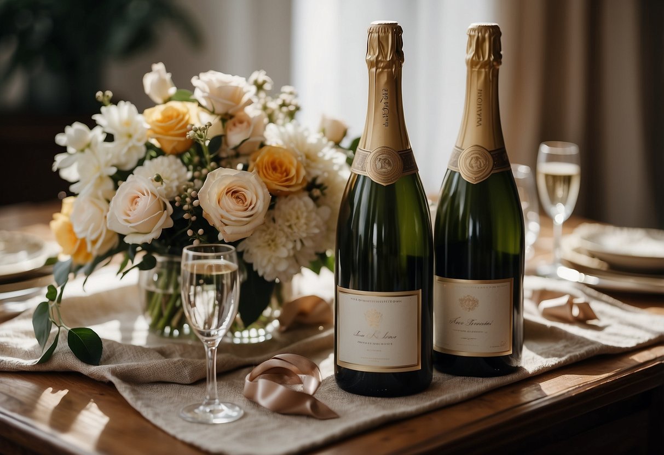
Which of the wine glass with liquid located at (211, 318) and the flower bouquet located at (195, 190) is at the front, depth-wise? Comparing how far the wine glass with liquid located at (211, 318) and the flower bouquet located at (195, 190) are from the camera, the nearer is the wine glass with liquid.
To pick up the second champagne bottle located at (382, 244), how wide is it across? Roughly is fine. The width across the second champagne bottle located at (382, 244) works out to 8cm.
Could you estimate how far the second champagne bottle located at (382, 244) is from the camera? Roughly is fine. The distance between the lens and the second champagne bottle located at (382, 244) is 95cm.
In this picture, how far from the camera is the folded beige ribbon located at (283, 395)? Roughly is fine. The picture puts the folded beige ribbon located at (283, 395) at a depth of 91cm.
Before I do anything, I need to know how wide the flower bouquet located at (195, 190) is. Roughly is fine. Side to side, the width of the flower bouquet located at (195, 190) is about 29cm.
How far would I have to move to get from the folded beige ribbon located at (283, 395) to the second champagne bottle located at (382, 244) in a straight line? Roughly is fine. The estimated distance from the second champagne bottle located at (382, 244) to the folded beige ribbon located at (283, 395) is 15cm.
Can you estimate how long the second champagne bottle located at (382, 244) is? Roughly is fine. In real life, the second champagne bottle located at (382, 244) is about 31cm long.
